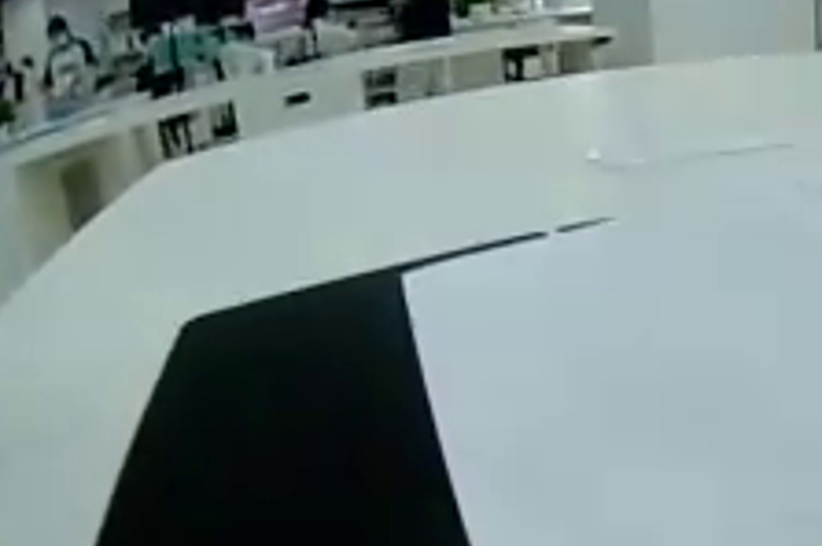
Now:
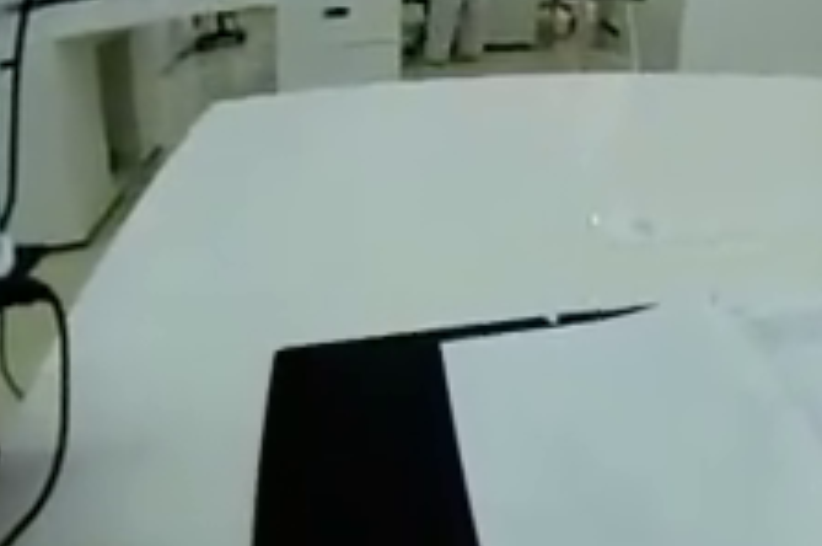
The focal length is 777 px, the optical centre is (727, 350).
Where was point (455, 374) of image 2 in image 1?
[418, 299]
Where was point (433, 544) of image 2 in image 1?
[372, 500]
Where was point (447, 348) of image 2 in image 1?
[411, 277]
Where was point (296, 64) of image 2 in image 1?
hidden
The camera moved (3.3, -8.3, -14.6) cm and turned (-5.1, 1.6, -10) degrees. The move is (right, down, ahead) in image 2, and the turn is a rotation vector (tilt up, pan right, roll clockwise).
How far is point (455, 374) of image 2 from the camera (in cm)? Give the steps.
In image 1: (418, 299)
Lens distortion: too large to triangulate
Estimated depth ≈ 44.0 cm
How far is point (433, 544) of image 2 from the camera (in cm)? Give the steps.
In image 1: (372, 500)
Lens distortion: too large to triangulate
Estimated depth ≈ 32.9 cm
